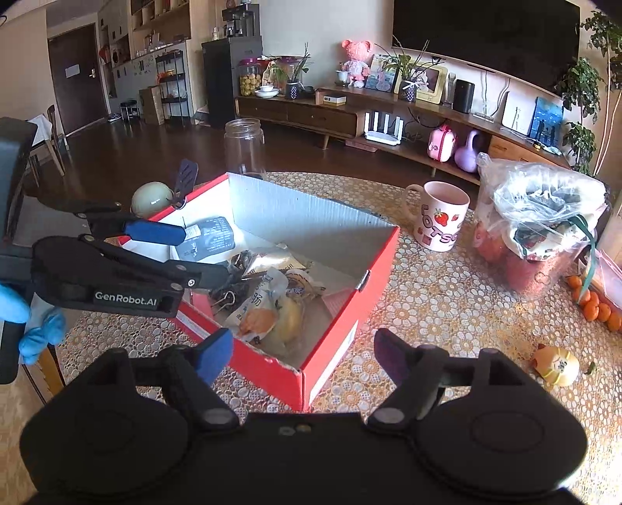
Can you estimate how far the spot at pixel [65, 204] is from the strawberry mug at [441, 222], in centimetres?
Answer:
Approximately 46.3 cm
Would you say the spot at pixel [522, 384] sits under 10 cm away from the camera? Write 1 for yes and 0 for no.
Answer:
1
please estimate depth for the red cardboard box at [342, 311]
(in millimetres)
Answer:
Approximately 231 mm
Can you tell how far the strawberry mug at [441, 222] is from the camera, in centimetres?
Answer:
Approximately 41.0 cm
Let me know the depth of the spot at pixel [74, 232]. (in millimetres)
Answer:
Approximately 136 mm
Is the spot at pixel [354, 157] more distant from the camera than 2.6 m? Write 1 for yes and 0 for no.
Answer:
0
